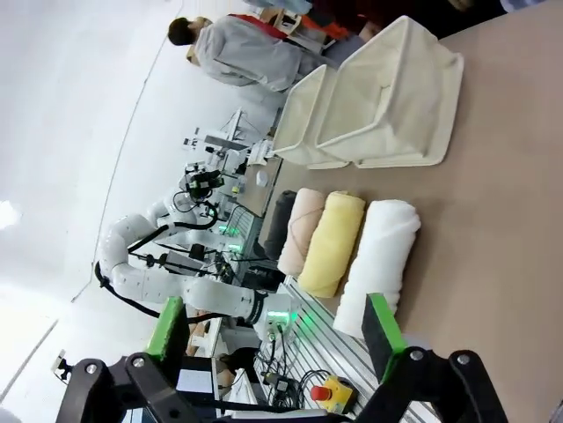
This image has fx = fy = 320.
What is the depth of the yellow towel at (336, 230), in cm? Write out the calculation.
True size ~ 20.7 cm
Endpoints: (315, 295), (348, 195)
Size in pixels = sqrt((348 - 315)**2 + (295 - 195)**2) = 105 px
Distance from the camera = focal length * true size / size in pixels = 320 * 20.7 / 105 = 63.1 cm
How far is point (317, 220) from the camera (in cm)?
78.4
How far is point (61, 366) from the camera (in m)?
0.556
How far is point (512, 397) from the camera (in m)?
0.239
